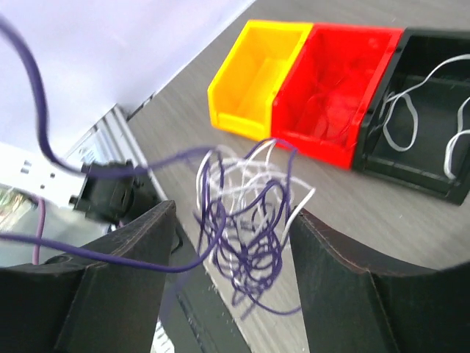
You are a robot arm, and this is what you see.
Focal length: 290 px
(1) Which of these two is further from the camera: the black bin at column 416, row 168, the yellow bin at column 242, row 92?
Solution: the yellow bin
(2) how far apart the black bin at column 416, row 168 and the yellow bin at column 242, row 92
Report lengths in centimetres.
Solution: about 30.5 cm
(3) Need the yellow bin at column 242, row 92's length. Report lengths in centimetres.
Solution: about 18.5 cm
